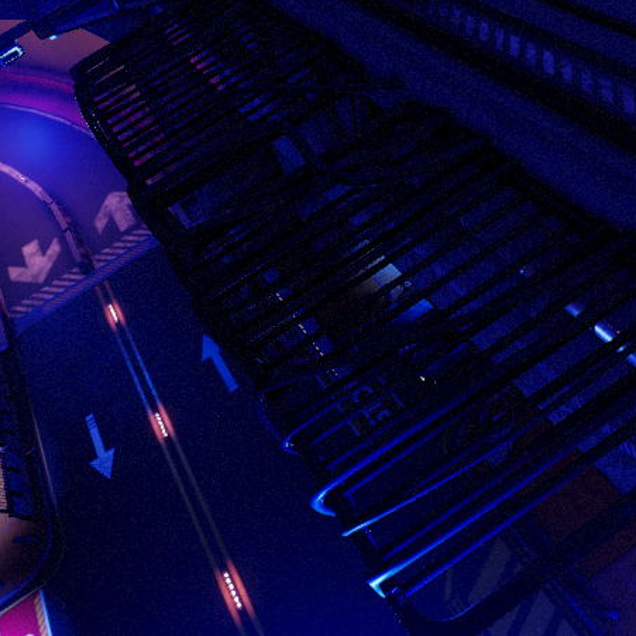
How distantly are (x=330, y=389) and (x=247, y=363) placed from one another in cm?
55

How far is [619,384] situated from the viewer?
7.79 feet

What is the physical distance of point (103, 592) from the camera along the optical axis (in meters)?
14.2

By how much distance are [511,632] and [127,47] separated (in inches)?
594

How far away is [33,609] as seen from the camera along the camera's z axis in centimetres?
1427

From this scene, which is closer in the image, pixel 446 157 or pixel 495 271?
pixel 446 157

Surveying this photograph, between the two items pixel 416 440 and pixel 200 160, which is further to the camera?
pixel 200 160

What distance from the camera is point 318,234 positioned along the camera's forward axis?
319 centimetres

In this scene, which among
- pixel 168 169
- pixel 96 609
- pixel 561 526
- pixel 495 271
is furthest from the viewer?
pixel 168 169

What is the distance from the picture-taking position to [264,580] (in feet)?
44.7

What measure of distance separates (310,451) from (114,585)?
15.7 meters

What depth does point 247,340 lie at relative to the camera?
2.80m

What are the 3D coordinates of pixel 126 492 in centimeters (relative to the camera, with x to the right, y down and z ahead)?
(-694, 629, 1564)

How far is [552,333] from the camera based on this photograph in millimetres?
2470

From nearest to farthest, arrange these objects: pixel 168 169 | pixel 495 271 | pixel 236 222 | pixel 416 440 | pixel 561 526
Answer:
pixel 416 440 → pixel 236 222 → pixel 495 271 → pixel 561 526 → pixel 168 169

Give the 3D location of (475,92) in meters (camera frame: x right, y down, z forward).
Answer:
(1.00, -1.46, 3.02)

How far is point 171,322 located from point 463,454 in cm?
1803

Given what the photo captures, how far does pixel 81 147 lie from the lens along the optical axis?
86.9 feet

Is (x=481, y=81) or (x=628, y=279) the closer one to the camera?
(x=628, y=279)

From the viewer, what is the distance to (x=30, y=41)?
1066 inches

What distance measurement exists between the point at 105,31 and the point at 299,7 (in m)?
9.85

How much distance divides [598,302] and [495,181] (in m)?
1.27

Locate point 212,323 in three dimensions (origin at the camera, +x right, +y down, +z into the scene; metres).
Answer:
(-0.78, 0.04, 3.21)
